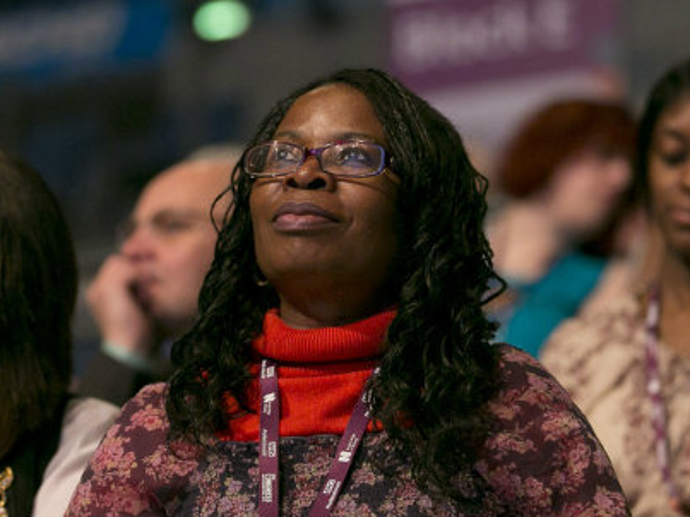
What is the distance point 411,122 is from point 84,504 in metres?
0.75

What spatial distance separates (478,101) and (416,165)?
9.87 metres

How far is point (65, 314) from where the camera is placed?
5929 millimetres

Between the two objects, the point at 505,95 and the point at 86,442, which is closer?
the point at 86,442

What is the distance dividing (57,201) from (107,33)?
11.5 metres

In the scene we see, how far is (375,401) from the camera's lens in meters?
4.21

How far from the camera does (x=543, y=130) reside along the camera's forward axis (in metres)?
9.21

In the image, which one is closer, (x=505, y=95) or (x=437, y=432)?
(x=437, y=432)

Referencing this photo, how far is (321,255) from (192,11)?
41.4ft

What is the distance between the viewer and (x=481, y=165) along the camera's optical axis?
10648mm

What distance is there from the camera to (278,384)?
14.2 ft

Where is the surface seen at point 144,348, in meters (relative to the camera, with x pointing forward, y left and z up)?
(7.50, 0.51, -0.23)

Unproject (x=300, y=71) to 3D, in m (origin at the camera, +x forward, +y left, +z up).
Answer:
(16.06, 0.24, 1.02)

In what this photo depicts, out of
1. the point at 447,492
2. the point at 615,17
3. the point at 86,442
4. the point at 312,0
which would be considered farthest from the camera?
the point at 312,0

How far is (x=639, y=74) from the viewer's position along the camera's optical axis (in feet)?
43.5

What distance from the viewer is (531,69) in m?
13.8

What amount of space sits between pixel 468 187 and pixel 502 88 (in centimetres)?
967

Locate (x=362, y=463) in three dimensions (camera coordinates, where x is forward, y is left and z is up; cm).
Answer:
(416, -2, -29)

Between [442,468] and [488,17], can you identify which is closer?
[442,468]

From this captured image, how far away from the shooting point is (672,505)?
6.03 meters

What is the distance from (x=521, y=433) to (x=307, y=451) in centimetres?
31

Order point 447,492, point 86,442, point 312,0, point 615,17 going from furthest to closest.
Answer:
point 312,0, point 615,17, point 86,442, point 447,492

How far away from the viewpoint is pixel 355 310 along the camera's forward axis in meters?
4.41
